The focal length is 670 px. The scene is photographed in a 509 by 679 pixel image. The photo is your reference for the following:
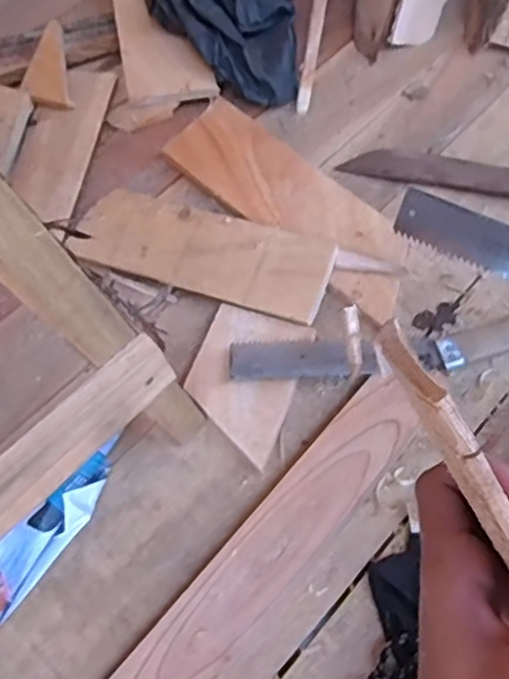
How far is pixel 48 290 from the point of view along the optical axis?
33.8 cm

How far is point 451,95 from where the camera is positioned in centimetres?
74.7

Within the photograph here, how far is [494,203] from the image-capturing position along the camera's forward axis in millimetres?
677

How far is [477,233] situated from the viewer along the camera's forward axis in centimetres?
45.1

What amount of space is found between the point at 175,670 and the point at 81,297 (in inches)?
11.54

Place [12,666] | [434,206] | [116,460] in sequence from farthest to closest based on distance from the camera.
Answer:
[116,460]
[12,666]
[434,206]

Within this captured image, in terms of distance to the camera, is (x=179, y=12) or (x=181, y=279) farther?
(x=179, y=12)

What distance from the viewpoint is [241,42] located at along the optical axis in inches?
27.77

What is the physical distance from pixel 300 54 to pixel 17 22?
36.6 centimetres

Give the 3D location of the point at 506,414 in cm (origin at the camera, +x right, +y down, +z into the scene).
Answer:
(23.0, 6.8, 58.6)

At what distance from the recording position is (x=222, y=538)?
560 mm

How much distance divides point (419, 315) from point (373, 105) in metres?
0.271

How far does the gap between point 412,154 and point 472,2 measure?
210mm

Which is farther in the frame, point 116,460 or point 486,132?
point 486,132

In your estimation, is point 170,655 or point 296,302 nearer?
point 170,655

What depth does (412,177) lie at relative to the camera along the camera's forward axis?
69.5 centimetres

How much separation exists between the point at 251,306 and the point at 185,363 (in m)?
0.080

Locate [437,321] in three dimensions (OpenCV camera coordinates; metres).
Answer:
(0.176, -0.018, 0.625)

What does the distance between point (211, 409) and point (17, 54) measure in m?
0.470

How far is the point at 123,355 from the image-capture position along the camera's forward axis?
417mm

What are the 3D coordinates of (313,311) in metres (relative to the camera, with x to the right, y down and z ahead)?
(0.056, -0.026, 0.612)

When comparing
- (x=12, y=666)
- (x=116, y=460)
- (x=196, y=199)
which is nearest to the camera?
(x=12, y=666)

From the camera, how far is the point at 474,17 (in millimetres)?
759
